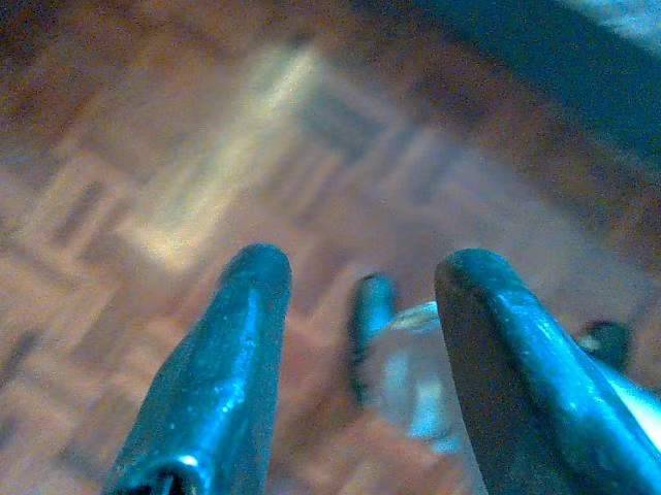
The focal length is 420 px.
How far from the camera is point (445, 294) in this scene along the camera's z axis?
98mm

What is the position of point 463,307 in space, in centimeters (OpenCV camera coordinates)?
(2.7, 1.3, 8.5)

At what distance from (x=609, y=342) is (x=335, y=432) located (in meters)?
0.446

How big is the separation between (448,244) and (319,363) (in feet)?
0.921

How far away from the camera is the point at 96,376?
0.708 meters

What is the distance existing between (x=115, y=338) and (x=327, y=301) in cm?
36.7

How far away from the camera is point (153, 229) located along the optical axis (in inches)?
27.53

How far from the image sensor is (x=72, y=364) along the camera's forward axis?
2.334 feet

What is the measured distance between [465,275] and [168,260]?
2.222 feet

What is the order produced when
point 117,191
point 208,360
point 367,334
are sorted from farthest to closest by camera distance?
1. point 117,191
2. point 367,334
3. point 208,360

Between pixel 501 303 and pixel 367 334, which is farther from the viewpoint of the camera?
pixel 367 334

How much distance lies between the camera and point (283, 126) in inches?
26.94

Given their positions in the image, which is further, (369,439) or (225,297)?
(369,439)

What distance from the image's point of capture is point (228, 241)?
0.689 metres

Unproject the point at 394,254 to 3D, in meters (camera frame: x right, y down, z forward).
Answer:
(0.101, 0.015, 0.665)

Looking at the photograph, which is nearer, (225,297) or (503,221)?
(225,297)

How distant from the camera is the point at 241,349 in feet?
0.199

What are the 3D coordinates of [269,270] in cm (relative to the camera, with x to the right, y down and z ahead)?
(-1.3, 0.5, 8.6)

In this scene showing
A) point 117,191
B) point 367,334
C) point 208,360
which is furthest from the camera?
point 117,191

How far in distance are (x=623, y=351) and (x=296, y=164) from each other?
1.904 ft

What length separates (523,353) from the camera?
2.44 inches

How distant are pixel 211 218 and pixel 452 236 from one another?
39.2 centimetres

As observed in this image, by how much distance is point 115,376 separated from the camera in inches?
27.75
